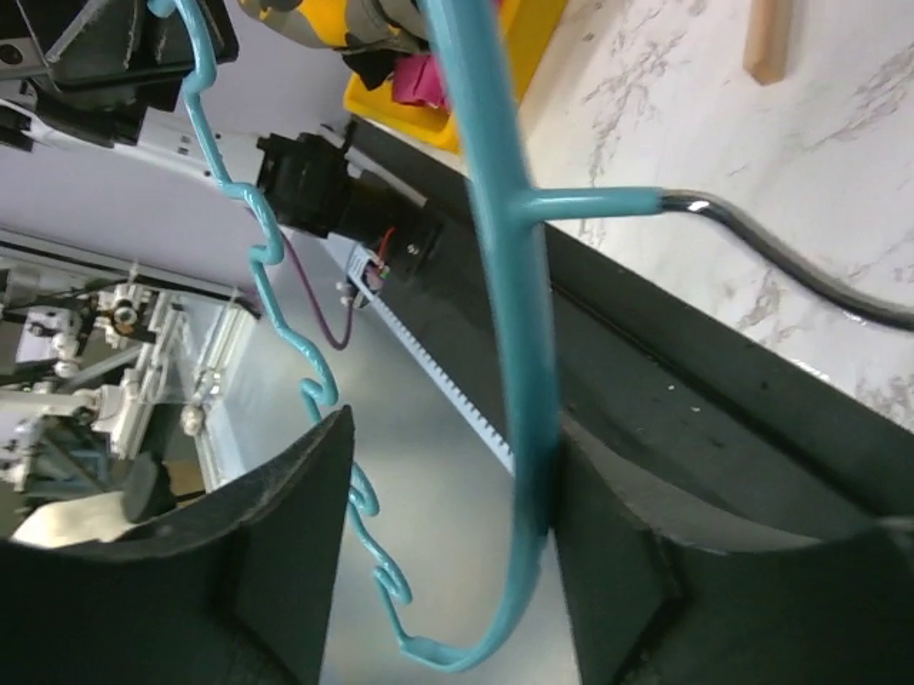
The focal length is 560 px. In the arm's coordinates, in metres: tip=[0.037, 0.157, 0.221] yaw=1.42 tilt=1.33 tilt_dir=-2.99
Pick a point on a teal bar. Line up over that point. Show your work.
Teal bar: pixel (491, 171)
Where the gripper would land: (771, 469)
Error right in the image ≈ 0.061 m (measured parallel to the ground, though from here the point appears left of the landing spot)
Error up in the image ≈ 0.026 m
Image right, in the arm's axes = (cos(yaw), sin(yaw)) = (cos(1.42), sin(1.42)) = (0.150, 0.989)
Image up, in the arm's axes = (-sin(yaw), cos(yaw)) = (-0.989, 0.150)
Move = error right × image right + error up × image up = 0.061 × (0.150, 0.989) + 0.026 × (-0.989, 0.150) = (-0.017, 0.064) m
Goal = tip + move = (0.037, 0.157) + (-0.017, 0.064) = (0.020, 0.221) m
Distance to move = √((-0.017)² + 0.064²) = 0.066 m
Already lined up (within 0.02 m)? 0.066 ≥ 0.02, so no
